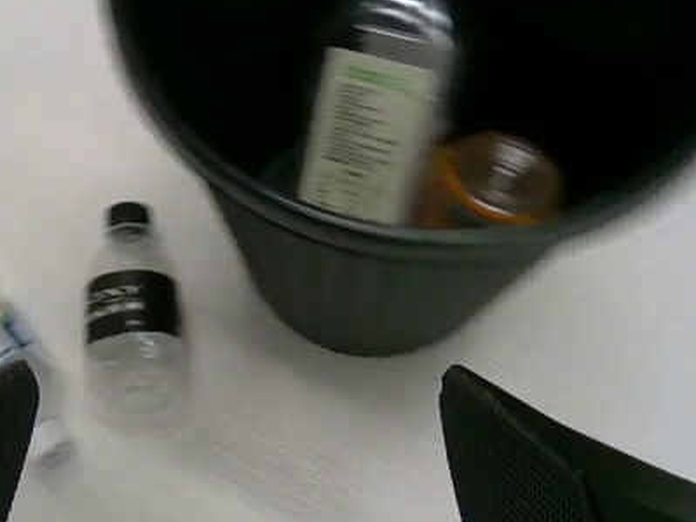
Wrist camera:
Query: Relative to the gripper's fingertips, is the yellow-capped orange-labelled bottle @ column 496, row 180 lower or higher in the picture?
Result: In the picture, the yellow-capped orange-labelled bottle @ column 496, row 180 appears higher than the gripper's fingertips.
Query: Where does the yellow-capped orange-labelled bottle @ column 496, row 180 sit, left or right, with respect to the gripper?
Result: From what I can see, right.
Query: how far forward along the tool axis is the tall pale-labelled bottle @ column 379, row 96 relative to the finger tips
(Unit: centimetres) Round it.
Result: 21 centimetres forward.
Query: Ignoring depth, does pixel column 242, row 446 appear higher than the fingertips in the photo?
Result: No.
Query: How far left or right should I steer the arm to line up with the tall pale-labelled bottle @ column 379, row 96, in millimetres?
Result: Roughly 62 millimetres right for the tall pale-labelled bottle @ column 379, row 96.
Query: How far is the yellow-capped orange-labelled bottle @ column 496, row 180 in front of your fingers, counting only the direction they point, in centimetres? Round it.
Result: I'd say 20 centimetres.
